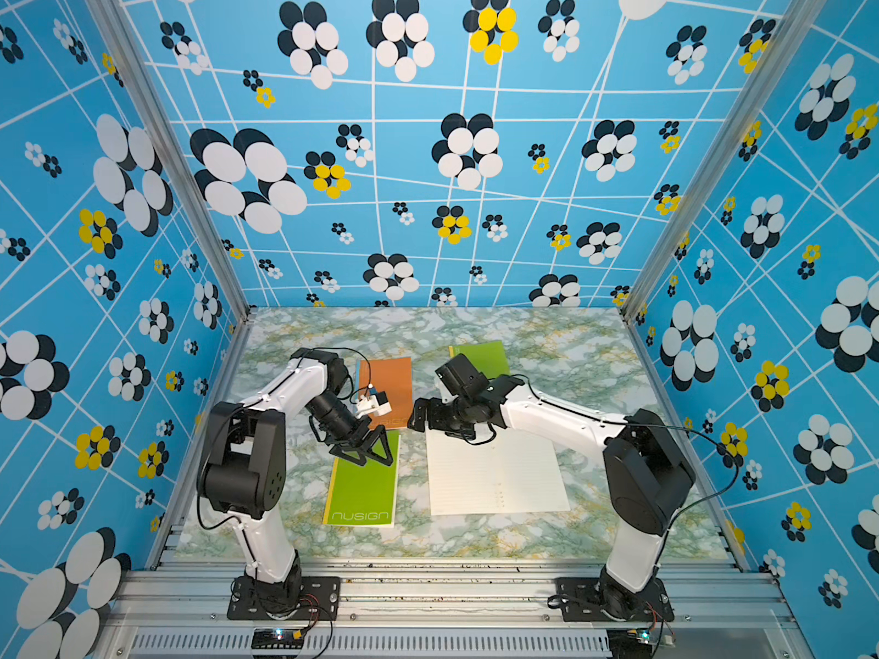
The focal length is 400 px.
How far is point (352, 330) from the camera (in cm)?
118.1
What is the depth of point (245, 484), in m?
0.49
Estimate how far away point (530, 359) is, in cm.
111.9
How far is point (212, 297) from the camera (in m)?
1.11
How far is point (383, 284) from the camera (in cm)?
120.1
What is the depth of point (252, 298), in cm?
124.4
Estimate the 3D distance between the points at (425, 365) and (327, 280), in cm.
38.8
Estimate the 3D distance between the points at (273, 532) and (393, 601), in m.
0.32
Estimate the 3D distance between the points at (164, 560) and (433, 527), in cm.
55.2
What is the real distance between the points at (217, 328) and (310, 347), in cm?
26.9
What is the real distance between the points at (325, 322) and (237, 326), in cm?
29.0
